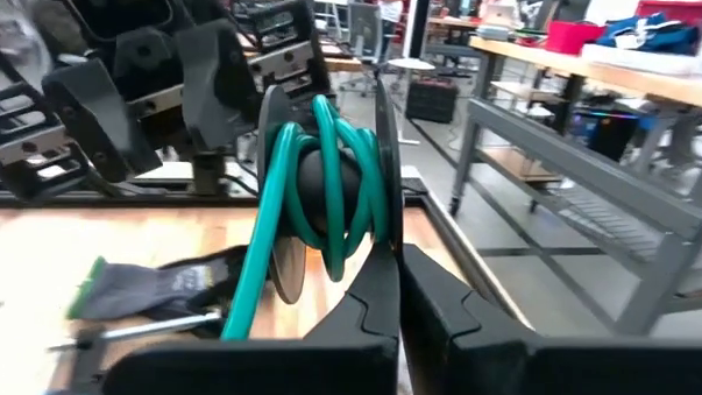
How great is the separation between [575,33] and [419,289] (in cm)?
169.4

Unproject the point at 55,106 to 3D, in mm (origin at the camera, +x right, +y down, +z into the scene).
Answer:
(-139, -43, 177)

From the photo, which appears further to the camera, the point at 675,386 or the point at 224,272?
the point at 224,272

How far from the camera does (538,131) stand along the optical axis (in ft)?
5.322

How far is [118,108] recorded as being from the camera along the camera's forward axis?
17.2 centimetres

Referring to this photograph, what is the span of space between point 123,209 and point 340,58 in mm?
1762

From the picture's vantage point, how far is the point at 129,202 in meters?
0.604

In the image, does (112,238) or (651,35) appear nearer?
(112,238)

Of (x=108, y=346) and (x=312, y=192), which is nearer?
(x=312, y=192)

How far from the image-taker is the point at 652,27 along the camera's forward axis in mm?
1157

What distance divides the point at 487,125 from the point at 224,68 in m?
1.948

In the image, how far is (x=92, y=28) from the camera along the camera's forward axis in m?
0.198

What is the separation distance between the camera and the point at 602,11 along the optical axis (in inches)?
137.92

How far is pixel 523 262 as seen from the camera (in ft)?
6.596

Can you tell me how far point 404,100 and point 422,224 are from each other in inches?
153.82

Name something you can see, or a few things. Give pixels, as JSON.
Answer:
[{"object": "teal cord", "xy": [324, 167]}]

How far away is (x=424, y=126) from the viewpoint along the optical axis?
4.153 metres

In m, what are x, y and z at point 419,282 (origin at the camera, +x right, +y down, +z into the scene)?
(0.014, 0.018, 0.078)
